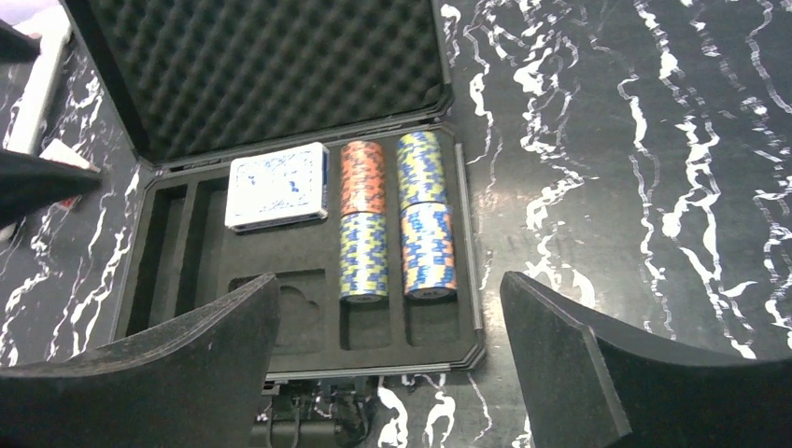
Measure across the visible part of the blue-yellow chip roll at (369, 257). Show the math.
Physical size ≈ 3.5 cm
Edge pixels: (341, 257), (386, 257)
Apparent size = 386 - 341 = 45 px
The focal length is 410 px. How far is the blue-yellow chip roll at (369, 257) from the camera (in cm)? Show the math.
Depth = focal length × physical size / apparent size = 410 × 3.5 / 45 = 31.9 cm
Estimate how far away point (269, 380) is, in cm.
31.3
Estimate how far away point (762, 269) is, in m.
0.30
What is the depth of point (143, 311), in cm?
38.3
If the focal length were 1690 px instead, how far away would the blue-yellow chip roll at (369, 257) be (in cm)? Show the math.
Depth = focal length × physical size / apparent size = 1690 × 3.5 / 45 = 131.4 cm
